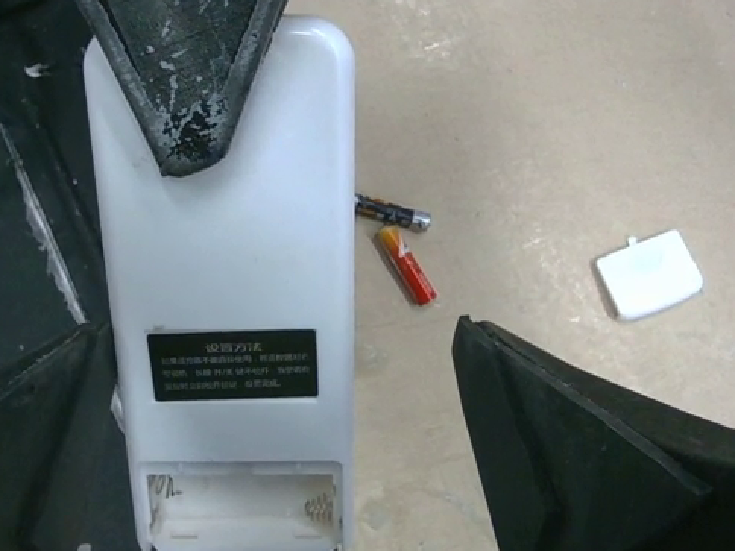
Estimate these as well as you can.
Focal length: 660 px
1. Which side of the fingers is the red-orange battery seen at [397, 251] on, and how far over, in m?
It's 0.052 m to the right.
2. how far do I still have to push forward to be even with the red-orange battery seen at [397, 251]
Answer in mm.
Around 124 mm forward.
